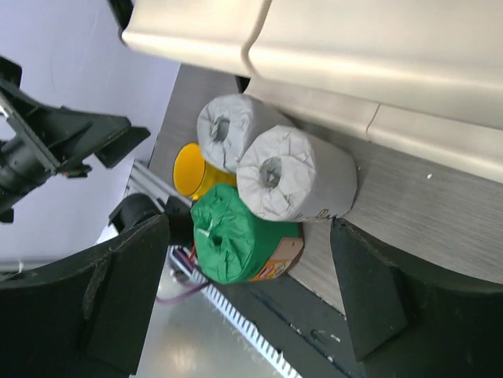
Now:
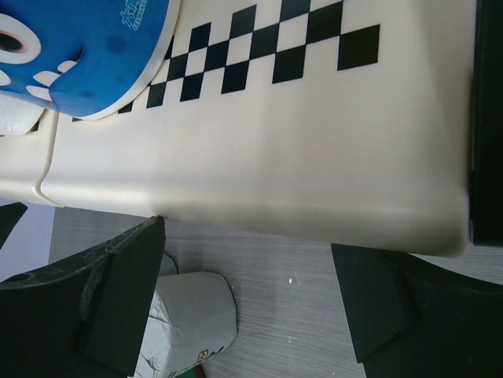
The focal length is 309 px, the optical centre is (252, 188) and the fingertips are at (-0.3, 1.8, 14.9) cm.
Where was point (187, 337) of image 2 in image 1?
[322, 190]
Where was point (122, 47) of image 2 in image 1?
out of view
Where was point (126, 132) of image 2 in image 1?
out of view
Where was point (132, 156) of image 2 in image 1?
out of view
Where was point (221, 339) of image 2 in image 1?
[338, 208]
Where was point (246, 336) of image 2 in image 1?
[358, 215]
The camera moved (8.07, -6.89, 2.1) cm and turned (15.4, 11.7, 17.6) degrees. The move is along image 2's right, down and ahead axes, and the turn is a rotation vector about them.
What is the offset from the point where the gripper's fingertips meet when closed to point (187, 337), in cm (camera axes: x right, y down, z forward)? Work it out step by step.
In image 1: (322, 190)
Lens distortion: small
With the camera's turn undone = (322, 190) rotated by (-15.4, -11.7, -17.6) degrees = (270, 261)
Shift in x = 270 - 187 = 83 px
Pixels from centre = 270 - 252 = 18 px
Depth = (focal length × move right - pixels from centre × move ahead) / shift = (309 × 8.07 - 18 × 2.1) / 83 = (2493.63 - 37.8) / 83 = 2455.83 / 83 = 29.6 cm
Right of the camera = (x - centre x) × depth / focal length = (187 - 252) × 29.6 / 309 = -6.2 cm
Down from the camera = (y - centre y) × depth / focal length = (337 - 188) × 29.6 / 309 = 14.3 cm
From the fingertips = (right, down, depth) - fingertips = (-6.2, 14.3, 29.6) - (-0.3, 1.8, 14.9) = (-5.9, 12.5, 14.7) cm
Between the fingers? no
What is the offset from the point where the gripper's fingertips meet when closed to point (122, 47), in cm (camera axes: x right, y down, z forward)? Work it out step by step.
In image 1: out of view, so can't triangulate
Depth by eye ≈ 13.3 cm
Right of the camera = (x - centre x) × depth / focal length = (122 - 252) × 13.3 / 309 = -5.6 cm
Down from the camera = (y - centre y) × depth / focal length = (47 - 188) × 13.3 / 309 = -6.1 cm
From the fingertips = (right, down, depth) - fingertips = (-5.6, -6.1, 13.3) - (-0.3, 1.8, 14.9) = (-5.3, -7.9, -1.6) cm
Between the fingers? no
